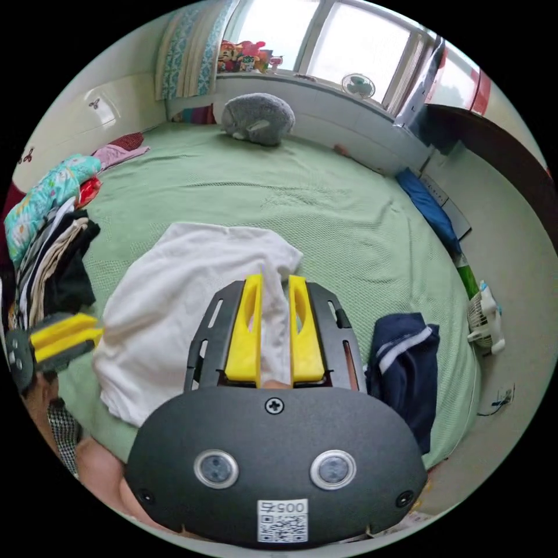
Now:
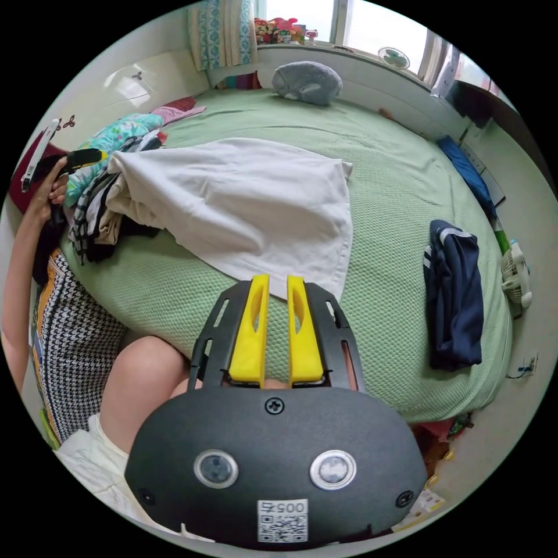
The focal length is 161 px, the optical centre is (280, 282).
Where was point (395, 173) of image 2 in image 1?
[336, 244]
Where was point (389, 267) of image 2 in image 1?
hidden
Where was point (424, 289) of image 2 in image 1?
hidden
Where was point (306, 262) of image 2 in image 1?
hidden
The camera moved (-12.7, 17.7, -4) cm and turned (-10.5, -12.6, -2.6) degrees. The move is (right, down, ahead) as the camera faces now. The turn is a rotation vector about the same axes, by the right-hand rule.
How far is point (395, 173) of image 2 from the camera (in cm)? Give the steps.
In image 1: (336, 244)
Lens distortion: too large to triangulate
Estimated depth ≈ 33.9 cm
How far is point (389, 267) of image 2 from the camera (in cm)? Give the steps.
In image 1: hidden, so can't triangulate
Estimated depth ≈ 24.4 cm
